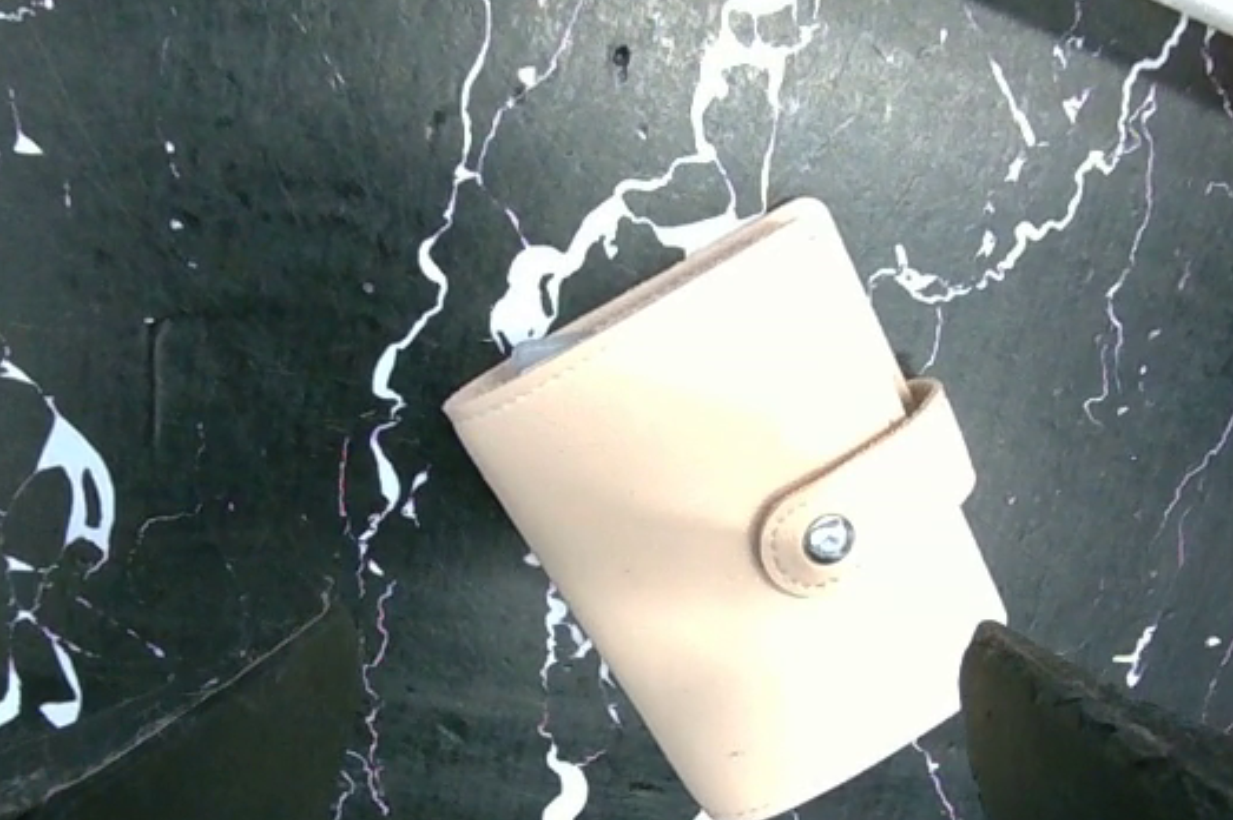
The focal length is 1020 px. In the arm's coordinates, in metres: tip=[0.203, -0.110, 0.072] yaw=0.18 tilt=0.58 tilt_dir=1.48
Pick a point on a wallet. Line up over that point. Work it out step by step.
Wallet: at (727, 517)
Where the gripper would land: (619, 552)
Error right in the image ≈ 0.019 m
Error up in the image ≈ 0.007 m
Image right, in the arm's axes = (cos(yaw), sin(yaw)) = (cos(0.18), sin(0.18)) = (0.984, 0.179)
Image up, in the arm's axes = (-sin(yaw), cos(yaw)) = (-0.179, 0.984)
Move = error right * image right + error up * image up = 0.019 * (0.984, 0.179) + 0.007 * (-0.179, 0.984) = (0.017, 0.010) m
Target = tip + move = (0.203, -0.110) + (0.017, 0.010) = (0.220, -0.100) m
Length of the move = sqrt(0.017^2 + 0.010^2) = 0.01972 m
Lined up before moving (within 0.02 m)? 0.01972 < 0.02, so yes
